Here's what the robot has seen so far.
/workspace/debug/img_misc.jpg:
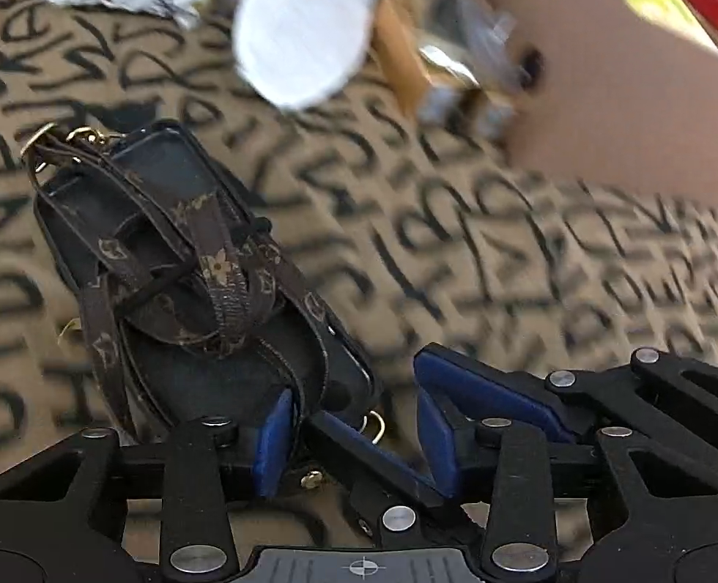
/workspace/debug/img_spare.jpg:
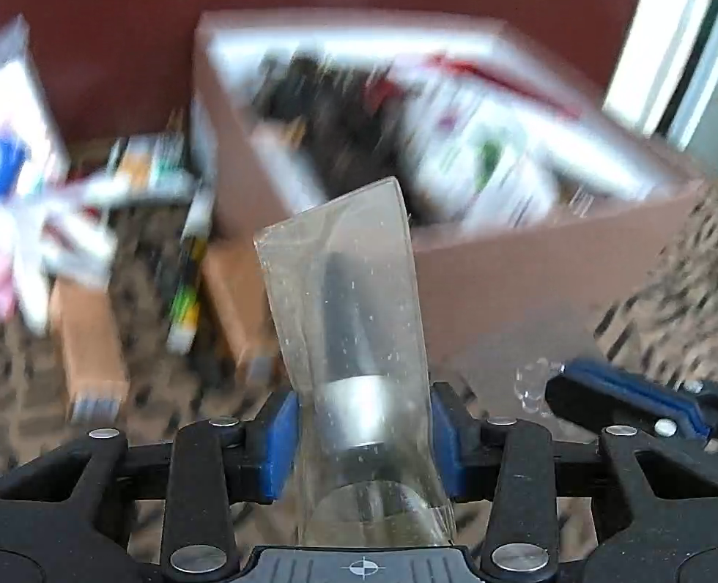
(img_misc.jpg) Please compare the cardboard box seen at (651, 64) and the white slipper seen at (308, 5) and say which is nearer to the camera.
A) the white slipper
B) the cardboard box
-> B) the cardboard box
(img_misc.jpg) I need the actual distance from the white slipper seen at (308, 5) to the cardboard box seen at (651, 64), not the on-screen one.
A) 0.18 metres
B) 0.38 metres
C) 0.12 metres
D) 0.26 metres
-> A) 0.18 metres
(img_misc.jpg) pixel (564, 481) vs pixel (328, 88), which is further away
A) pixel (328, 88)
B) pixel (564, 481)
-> A) pixel (328, 88)
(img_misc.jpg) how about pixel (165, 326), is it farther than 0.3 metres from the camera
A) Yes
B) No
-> B) No
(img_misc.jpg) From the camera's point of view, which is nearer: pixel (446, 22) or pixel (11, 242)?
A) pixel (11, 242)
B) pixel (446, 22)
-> A) pixel (11, 242)
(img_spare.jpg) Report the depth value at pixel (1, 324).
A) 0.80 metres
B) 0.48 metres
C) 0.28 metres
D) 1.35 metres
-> C) 0.28 metres
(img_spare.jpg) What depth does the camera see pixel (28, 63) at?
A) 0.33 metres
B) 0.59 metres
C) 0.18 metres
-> A) 0.33 metres
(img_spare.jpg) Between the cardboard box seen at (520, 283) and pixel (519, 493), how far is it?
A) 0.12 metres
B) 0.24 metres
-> B) 0.24 metres
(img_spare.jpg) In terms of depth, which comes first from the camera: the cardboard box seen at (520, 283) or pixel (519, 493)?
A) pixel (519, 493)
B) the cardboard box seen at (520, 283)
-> A) pixel (519, 493)
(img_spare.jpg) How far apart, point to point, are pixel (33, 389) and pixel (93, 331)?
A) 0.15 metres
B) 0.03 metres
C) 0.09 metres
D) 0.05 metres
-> D) 0.05 metres
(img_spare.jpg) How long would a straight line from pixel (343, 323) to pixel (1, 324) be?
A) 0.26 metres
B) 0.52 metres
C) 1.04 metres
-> A) 0.26 metres
